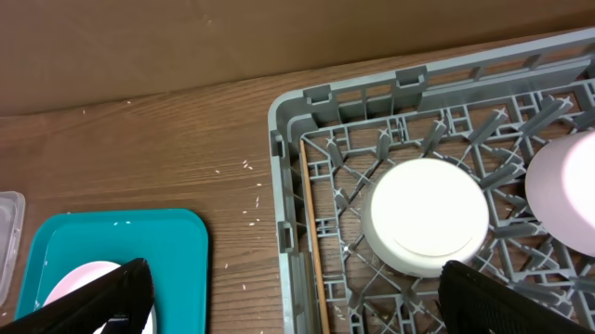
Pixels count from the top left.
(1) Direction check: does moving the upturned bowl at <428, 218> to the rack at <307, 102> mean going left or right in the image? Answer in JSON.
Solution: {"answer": "left"}
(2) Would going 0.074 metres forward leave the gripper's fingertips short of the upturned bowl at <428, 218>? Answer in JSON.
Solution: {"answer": true}
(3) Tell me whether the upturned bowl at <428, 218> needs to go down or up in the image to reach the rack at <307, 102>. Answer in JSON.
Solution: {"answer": "up"}
